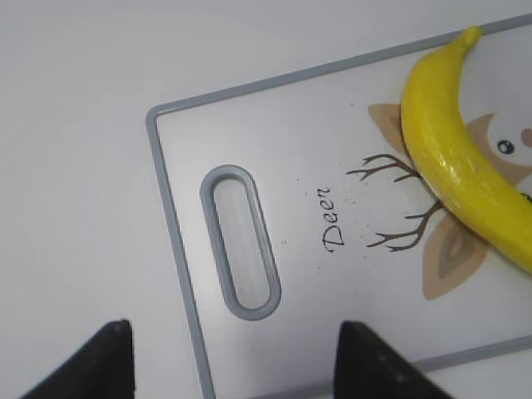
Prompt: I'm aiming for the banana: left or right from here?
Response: Right.

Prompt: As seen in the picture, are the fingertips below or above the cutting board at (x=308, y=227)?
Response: Below.

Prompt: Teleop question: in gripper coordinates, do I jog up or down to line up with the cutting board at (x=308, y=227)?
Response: Down.

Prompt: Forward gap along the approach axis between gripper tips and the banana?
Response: Approximately 21.5cm.

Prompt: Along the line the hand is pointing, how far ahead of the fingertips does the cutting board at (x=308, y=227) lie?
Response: Approximately 23.3cm.

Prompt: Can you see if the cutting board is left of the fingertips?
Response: No.

